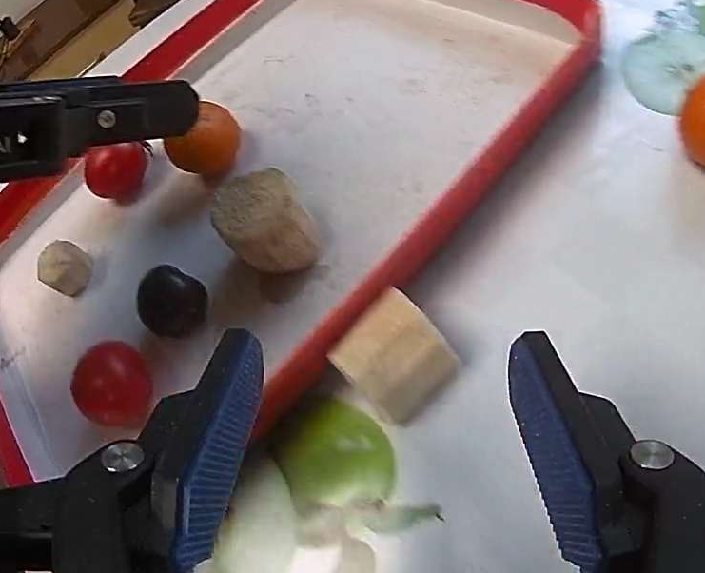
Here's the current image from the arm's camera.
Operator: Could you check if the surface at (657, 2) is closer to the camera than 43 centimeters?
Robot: yep
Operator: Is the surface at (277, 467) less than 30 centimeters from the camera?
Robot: yep
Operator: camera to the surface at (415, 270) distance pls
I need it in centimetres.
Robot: about 19.7 centimeters
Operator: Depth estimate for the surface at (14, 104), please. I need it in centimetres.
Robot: about 11.1 centimeters
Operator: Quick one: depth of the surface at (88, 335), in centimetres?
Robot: about 24.4 centimeters
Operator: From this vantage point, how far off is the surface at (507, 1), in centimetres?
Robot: about 24.8 centimeters
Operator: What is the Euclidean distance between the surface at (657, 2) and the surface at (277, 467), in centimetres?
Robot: about 27.2 centimeters
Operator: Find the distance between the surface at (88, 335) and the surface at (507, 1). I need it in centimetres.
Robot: about 25.0 centimeters
